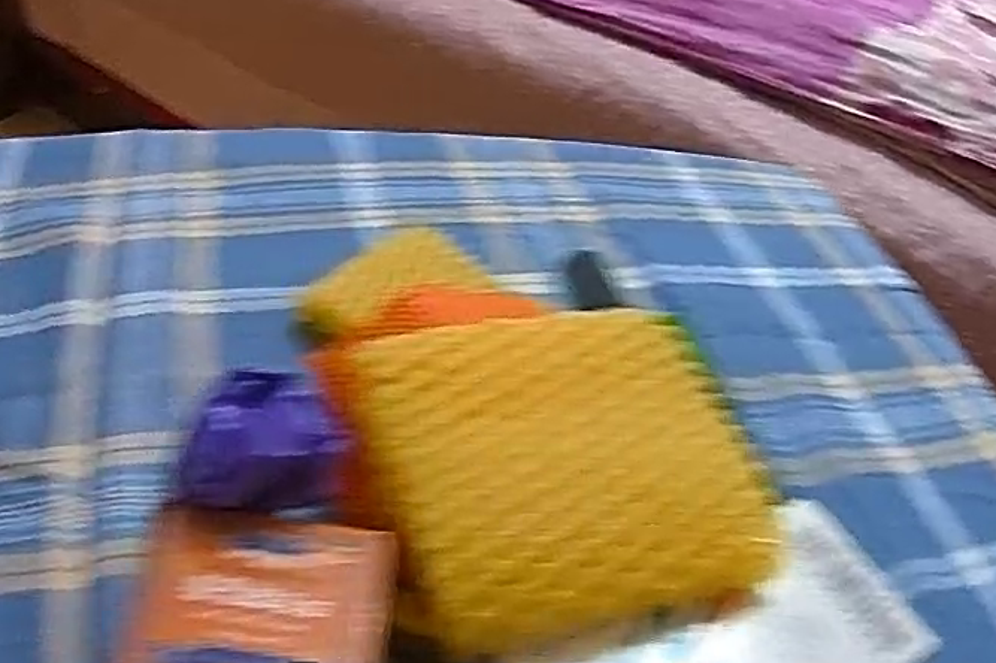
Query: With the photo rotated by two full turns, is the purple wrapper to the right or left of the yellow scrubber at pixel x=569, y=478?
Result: Left
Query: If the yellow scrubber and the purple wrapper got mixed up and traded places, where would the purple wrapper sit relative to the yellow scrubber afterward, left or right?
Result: Right
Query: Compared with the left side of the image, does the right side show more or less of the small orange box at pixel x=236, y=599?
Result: Less
